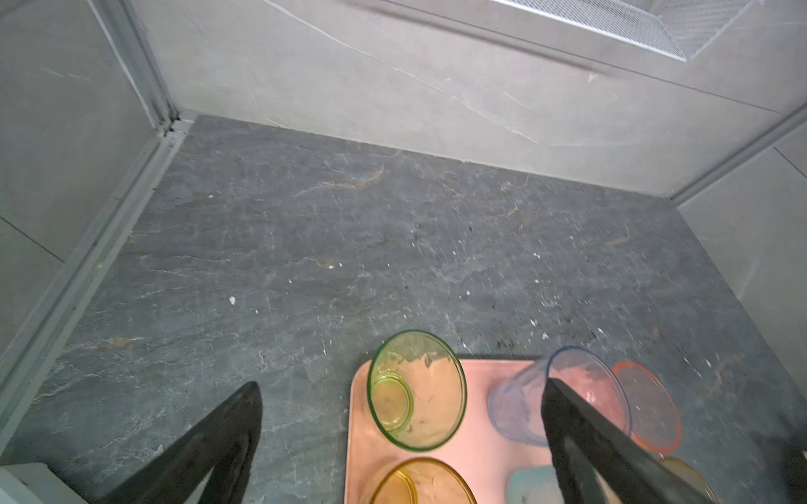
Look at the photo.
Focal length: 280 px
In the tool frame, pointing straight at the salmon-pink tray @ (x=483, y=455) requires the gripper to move down.
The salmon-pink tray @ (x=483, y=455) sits 12.7 inches from the gripper's fingertips.
